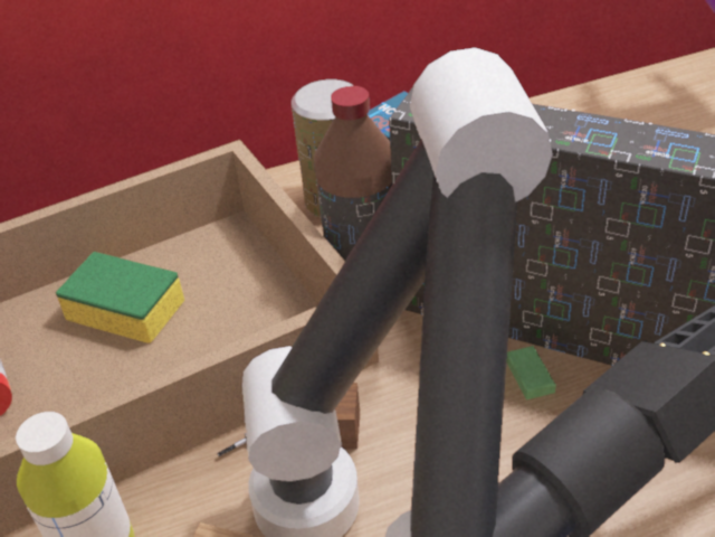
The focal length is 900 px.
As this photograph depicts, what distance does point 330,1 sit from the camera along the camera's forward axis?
3.838 feet

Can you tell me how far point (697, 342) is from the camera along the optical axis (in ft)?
1.762

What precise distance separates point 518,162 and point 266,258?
44.3 cm

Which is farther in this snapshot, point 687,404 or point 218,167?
point 218,167

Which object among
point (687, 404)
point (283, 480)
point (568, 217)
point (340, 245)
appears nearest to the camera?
point (687, 404)

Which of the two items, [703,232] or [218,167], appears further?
[218,167]

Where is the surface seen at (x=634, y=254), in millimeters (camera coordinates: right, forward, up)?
(196, 639, 10)

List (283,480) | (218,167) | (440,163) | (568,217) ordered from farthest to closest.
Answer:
(218,167) → (568,217) → (283,480) → (440,163)

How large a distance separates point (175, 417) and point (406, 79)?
0.761m

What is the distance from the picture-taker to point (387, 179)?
72.9cm

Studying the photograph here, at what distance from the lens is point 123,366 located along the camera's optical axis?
75.1 cm

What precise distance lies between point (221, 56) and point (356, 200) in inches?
20.32

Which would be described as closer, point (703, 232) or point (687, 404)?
point (687, 404)

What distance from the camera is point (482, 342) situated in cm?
43.8

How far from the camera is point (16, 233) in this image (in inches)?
31.07

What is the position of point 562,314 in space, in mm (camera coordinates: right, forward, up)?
(161, 705, -36)

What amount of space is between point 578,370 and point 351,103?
0.277 m

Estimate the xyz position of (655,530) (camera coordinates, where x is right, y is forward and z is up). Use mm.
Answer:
(201, 606, -177)

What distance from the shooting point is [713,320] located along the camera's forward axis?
1.782ft

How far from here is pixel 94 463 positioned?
22.20 inches

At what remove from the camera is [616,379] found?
0.522 meters

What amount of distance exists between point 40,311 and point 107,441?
21.9 cm

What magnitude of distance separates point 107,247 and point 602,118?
46.6 cm
